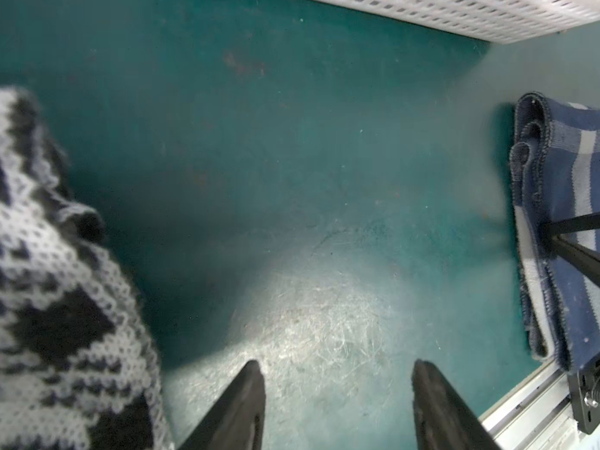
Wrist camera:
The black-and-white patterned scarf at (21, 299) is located 3.7 in from the end effector's fingertips.
